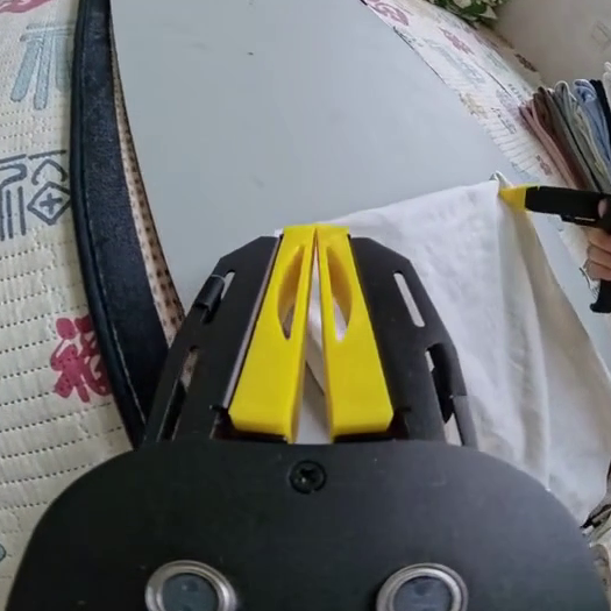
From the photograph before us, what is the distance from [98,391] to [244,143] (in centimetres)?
31.7

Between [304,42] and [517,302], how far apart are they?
0.60 metres

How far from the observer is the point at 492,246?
447mm

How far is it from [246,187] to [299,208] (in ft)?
0.22

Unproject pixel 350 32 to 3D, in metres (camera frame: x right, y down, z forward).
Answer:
(0.106, -0.628, 0.580)

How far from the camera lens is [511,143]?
0.73 metres

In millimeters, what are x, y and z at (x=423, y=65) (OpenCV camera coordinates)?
(305, -591, 645)

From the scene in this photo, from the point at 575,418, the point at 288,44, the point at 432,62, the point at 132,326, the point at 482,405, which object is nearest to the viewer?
the point at 132,326

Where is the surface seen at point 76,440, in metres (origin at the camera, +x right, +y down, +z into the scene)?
(-0.194, 0.128, 0.238)

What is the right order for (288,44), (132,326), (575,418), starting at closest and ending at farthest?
(132,326) → (575,418) → (288,44)

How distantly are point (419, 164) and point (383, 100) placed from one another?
155 millimetres

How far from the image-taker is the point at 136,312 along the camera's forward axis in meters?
0.28

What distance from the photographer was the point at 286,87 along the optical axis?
427 mm

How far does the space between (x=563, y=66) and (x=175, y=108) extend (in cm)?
254.1

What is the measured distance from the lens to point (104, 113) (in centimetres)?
31.2

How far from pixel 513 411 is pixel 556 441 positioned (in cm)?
11.3

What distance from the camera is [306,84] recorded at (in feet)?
1.47

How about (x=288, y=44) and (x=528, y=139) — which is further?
(x=528, y=139)

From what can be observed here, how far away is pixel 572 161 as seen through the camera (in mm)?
789

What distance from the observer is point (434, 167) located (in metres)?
0.49

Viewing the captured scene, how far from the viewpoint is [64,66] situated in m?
0.32

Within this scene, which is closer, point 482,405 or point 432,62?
point 482,405

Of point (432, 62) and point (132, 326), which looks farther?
point (432, 62)
